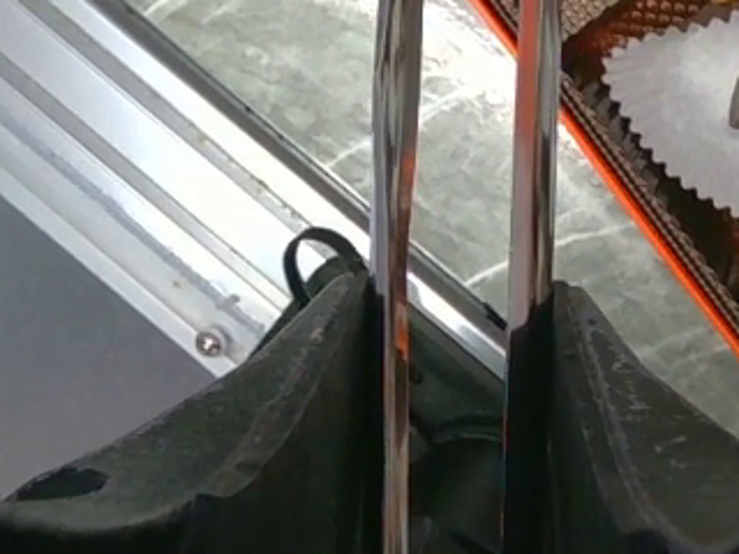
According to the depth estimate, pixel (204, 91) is 35.5 centimetres from the camera.
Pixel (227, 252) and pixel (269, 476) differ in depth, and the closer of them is pixel (269, 476).
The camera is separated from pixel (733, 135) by 26.5 centimetres.
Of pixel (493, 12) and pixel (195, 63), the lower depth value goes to pixel (493, 12).
